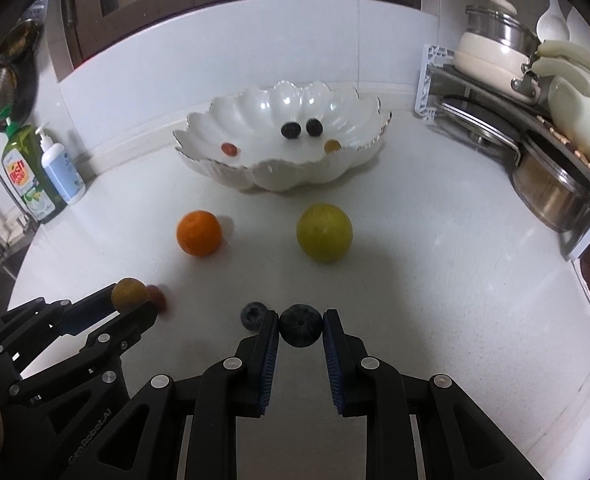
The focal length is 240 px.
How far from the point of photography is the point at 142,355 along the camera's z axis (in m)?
0.166

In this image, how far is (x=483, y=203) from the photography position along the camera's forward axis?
0.828 ft

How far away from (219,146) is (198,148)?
0.138 ft

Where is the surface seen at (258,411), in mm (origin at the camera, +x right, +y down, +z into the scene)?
(-11, 52, 60)

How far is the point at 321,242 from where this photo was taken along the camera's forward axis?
0.631 feet

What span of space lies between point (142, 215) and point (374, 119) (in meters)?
0.336

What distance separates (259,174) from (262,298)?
11.0 cm

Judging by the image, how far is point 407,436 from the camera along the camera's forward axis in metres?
0.040

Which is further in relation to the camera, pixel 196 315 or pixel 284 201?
pixel 284 201

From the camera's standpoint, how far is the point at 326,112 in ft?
1.181

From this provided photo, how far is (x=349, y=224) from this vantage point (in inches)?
7.76

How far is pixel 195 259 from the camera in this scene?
0.749 feet

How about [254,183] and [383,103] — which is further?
[383,103]

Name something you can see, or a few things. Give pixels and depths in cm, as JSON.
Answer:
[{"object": "dark blueberry", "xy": [300, 325], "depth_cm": 11.5}]

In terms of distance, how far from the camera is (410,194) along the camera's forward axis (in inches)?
10.47

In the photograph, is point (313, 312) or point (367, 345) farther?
point (367, 345)

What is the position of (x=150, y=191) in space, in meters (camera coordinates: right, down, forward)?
(-0.218, -0.076, 0.318)

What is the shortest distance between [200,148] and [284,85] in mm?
198
